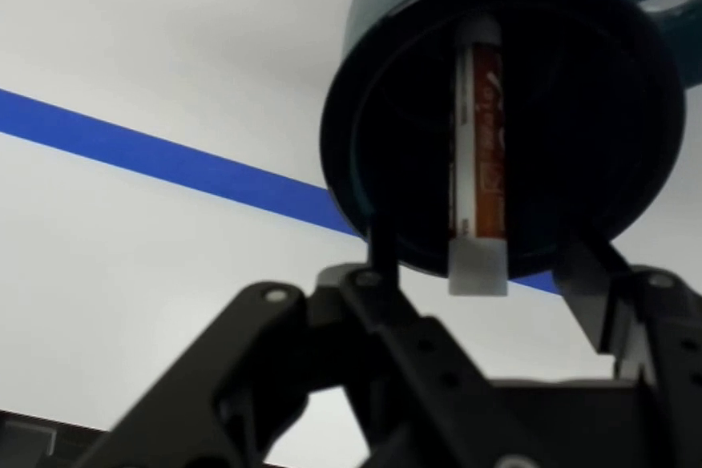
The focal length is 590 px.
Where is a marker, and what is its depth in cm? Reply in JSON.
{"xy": [478, 143], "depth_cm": 18.7}
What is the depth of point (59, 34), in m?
0.24
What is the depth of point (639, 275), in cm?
12.7
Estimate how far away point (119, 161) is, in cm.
27.6
